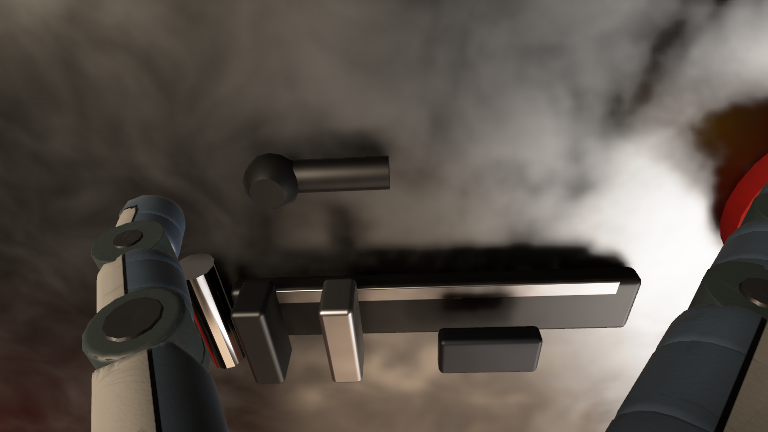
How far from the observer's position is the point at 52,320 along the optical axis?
0.286 m

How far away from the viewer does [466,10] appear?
17.4 cm

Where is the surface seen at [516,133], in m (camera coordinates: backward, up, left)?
(-0.204, 0.038, -0.061)

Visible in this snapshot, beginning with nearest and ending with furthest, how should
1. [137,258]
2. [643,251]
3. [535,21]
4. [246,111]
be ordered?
[137,258], [535,21], [246,111], [643,251]

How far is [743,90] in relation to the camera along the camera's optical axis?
190 millimetres

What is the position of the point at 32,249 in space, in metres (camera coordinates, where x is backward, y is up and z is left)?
(-0.251, -0.019, 0.200)

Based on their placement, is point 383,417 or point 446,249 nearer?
point 446,249

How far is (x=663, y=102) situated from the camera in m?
0.194

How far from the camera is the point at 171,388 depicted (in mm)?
67

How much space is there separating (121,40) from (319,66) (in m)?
0.082

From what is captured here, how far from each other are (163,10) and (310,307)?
162 millimetres

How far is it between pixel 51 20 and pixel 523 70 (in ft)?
0.642

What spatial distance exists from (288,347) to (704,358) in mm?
238

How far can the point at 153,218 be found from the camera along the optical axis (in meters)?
0.108

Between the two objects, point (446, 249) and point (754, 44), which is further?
point (446, 249)

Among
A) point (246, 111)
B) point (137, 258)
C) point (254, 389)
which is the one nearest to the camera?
point (137, 258)

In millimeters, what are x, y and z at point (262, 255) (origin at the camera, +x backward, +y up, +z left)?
(-250, -22, 69)

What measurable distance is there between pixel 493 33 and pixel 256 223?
0.149 meters

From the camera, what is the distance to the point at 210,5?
0.573 feet

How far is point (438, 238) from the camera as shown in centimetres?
24.1

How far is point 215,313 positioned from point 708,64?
269mm

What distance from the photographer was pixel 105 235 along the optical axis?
102mm

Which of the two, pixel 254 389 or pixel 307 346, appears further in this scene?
pixel 254 389
